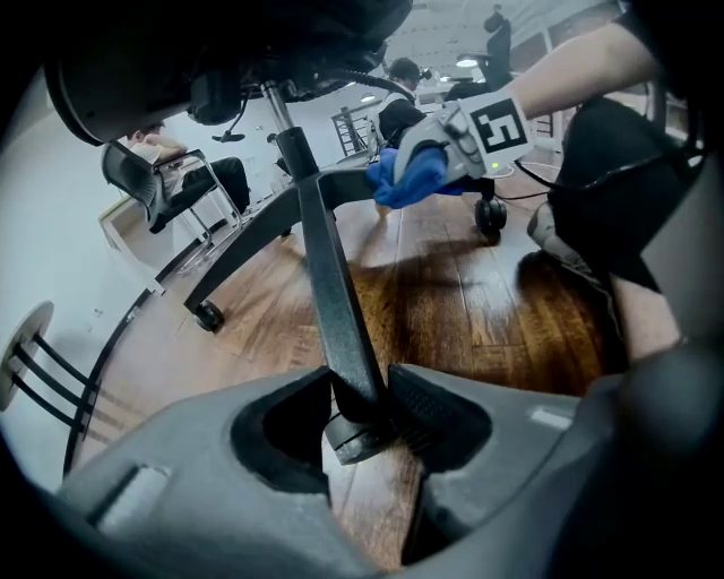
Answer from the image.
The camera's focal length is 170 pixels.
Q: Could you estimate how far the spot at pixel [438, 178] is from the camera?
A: 7.1 in or so.
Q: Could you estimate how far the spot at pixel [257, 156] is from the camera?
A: 87.3 in or so.
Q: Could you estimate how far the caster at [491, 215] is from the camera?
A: 9.8 in or so.
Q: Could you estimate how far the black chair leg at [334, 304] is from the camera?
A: 4.2 in or so.
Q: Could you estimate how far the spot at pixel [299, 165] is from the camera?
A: 8.5 in or so.
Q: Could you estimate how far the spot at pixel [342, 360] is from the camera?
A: 3.6 in or so.
